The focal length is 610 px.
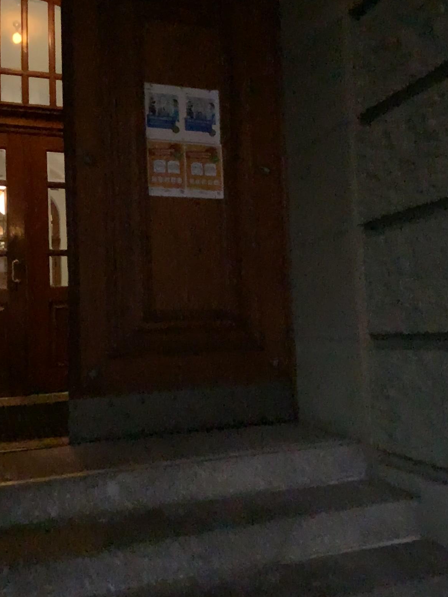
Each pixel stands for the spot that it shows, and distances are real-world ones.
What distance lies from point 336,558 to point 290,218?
1.79m

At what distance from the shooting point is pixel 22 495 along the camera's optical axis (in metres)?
2.25

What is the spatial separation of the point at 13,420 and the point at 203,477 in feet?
6.68

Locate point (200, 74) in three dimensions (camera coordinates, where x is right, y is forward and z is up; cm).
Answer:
(-13, 333, 123)

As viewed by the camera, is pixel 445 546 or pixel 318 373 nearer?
pixel 445 546

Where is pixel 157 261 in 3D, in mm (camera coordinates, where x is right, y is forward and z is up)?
(-345, 3169, 191)

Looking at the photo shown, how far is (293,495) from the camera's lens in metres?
2.40

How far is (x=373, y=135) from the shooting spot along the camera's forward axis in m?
2.71

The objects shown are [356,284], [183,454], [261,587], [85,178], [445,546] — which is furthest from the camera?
[85,178]

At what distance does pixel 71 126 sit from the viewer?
3095 mm

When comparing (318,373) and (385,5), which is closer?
(385,5)

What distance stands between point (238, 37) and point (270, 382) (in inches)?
77.1

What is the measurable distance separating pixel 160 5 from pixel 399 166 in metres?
1.67

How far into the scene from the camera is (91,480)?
2.35 m

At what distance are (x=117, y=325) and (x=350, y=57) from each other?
1.71 m

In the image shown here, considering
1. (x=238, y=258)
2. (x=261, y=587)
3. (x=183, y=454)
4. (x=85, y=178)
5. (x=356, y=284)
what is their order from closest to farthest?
(x=261, y=587) → (x=183, y=454) → (x=356, y=284) → (x=85, y=178) → (x=238, y=258)

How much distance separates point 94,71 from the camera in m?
3.12

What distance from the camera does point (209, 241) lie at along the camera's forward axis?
3.28 meters

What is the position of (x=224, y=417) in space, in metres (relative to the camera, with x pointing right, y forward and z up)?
(0.00, 3.19, -0.61)

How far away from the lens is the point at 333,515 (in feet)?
7.76

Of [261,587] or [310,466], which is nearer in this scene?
[261,587]

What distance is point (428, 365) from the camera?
2411 mm

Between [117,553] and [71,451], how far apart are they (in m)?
0.70
